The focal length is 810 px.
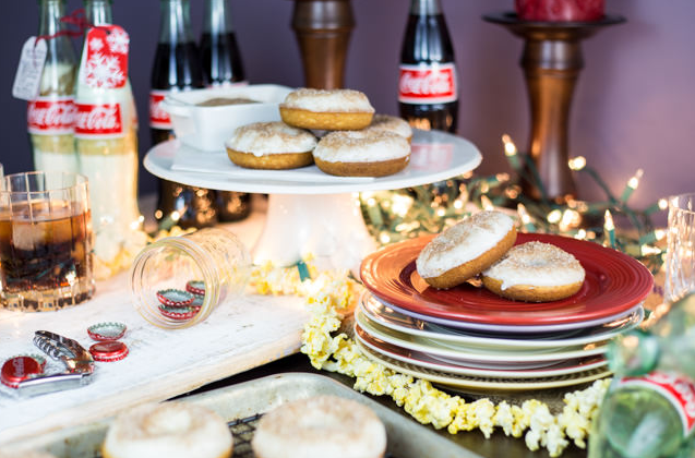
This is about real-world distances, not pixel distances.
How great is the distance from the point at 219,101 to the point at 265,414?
647mm

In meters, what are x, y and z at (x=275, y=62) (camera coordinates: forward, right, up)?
(2.03, -0.18, 0.41)

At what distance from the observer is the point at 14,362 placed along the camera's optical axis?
0.84m

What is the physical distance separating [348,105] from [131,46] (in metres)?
1.10

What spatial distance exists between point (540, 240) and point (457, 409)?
294 mm

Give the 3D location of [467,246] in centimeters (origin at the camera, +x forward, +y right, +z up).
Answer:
(81, 12, -2)

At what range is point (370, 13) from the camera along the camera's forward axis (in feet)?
6.13

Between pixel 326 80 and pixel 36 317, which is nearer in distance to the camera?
pixel 36 317

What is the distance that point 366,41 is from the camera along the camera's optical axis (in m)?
1.90

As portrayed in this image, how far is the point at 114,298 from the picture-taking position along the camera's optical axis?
1.08 m

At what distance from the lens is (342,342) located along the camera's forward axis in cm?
90

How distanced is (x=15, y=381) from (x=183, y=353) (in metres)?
0.18

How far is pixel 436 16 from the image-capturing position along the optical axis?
1363 mm

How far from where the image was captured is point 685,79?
4.89 feet

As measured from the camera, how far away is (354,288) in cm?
106

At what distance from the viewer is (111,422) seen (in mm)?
663

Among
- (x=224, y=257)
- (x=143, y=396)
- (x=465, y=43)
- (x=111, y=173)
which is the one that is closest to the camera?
(x=143, y=396)

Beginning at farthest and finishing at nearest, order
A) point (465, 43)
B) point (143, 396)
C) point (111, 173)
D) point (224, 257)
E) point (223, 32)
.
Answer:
point (465, 43), point (223, 32), point (111, 173), point (224, 257), point (143, 396)

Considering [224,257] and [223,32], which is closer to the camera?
[224,257]

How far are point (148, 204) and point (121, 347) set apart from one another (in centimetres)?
79

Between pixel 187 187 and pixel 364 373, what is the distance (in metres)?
0.68

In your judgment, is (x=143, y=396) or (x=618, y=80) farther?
(x=618, y=80)

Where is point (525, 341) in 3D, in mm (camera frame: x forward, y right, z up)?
(755, 165, -105)
